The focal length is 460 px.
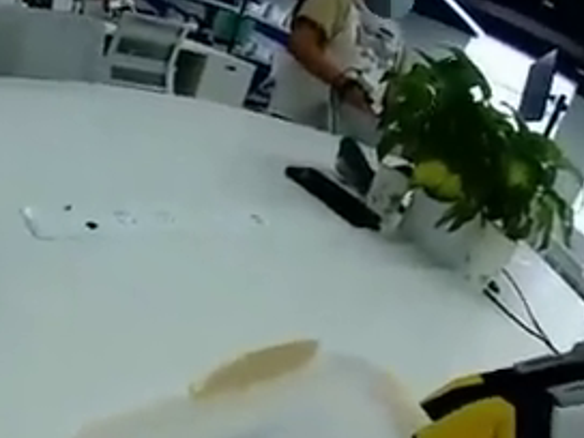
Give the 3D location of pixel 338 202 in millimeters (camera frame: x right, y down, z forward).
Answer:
(73, -27, 724)

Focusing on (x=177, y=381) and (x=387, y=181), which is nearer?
(x=177, y=381)

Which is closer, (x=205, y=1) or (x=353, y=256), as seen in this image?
(x=353, y=256)

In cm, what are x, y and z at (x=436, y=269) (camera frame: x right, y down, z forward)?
(23.5, 6.7, 70.8)

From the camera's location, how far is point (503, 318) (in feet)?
2.27

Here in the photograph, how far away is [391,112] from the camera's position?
0.77 meters

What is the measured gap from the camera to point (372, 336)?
416 millimetres

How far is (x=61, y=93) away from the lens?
0.73 metres

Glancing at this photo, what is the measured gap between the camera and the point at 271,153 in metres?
0.85

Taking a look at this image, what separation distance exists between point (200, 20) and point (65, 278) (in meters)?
4.94

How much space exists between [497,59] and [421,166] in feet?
19.14

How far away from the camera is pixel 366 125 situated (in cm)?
145.8

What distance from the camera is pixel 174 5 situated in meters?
4.60

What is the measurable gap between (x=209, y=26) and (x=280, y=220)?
4558 millimetres

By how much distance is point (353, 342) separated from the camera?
39.1 cm

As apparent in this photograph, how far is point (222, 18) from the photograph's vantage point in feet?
14.62

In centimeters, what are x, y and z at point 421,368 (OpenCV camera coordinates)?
(13.1, 13.3, 41.3)

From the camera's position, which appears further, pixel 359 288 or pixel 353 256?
pixel 353 256

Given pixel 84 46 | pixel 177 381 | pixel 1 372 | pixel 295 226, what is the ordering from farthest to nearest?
pixel 84 46 → pixel 295 226 → pixel 177 381 → pixel 1 372

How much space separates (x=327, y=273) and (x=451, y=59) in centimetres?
47.8

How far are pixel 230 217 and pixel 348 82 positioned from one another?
43.75 inches

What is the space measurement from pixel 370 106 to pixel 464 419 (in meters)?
1.35

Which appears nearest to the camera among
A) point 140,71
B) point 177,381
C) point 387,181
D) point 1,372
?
point 1,372
